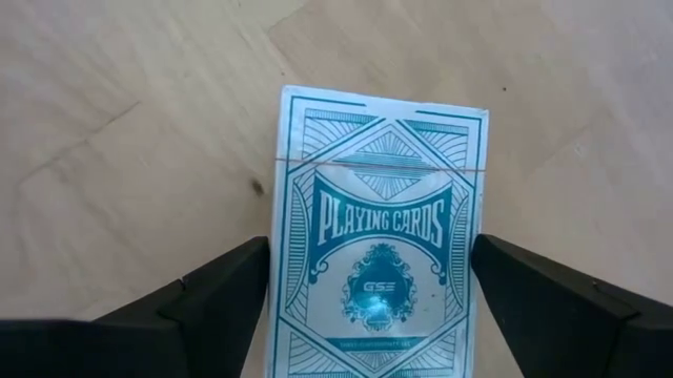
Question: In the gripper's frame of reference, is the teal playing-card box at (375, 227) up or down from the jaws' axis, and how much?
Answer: up: 0.4 inches

